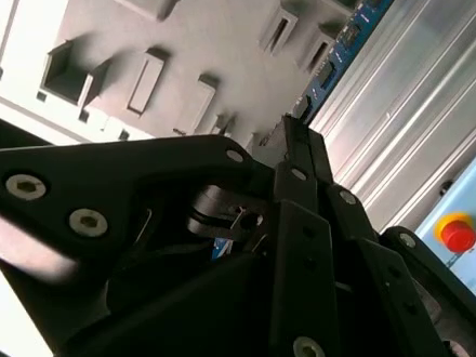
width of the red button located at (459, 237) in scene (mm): 30
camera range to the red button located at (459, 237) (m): 0.381
